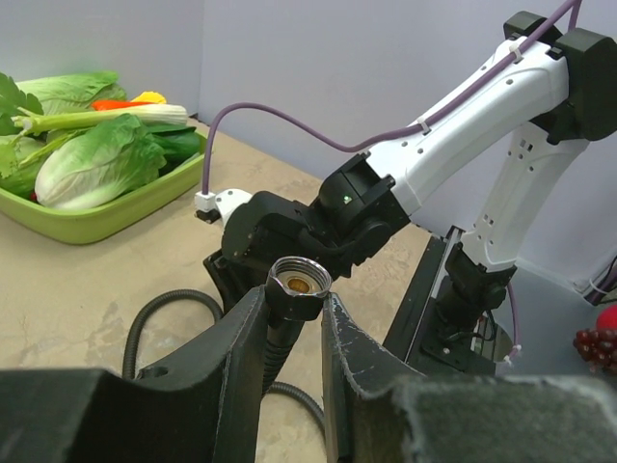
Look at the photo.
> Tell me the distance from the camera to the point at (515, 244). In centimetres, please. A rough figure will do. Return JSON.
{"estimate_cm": 49}
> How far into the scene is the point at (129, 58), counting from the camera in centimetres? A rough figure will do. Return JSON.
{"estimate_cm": 77}
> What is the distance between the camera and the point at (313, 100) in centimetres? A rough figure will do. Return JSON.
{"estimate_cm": 87}
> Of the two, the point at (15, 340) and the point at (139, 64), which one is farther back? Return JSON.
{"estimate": "point at (139, 64)"}
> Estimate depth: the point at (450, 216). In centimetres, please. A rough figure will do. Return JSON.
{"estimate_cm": 85}
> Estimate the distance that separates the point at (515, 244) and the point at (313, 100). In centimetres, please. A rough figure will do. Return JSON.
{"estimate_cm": 56}
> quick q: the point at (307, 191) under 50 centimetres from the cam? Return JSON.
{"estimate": false}
